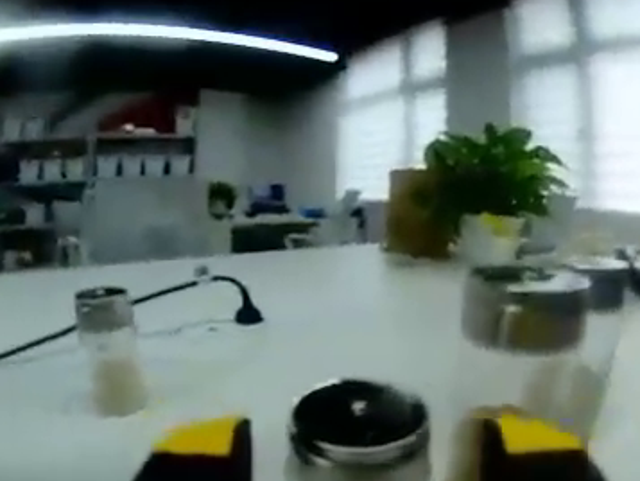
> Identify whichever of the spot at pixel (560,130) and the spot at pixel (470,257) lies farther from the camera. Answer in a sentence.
Of the spot at pixel (560,130) and the spot at pixel (470,257), the one farther from the camera is the spot at pixel (560,130).
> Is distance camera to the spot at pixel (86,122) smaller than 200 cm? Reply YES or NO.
NO
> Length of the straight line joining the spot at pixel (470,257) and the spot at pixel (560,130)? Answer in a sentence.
The 3D distance between the spot at pixel (470,257) and the spot at pixel (560,130) comes to 192 cm.
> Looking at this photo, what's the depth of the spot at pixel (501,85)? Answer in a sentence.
The spot at pixel (501,85) appears at a camera distance of 247 cm.
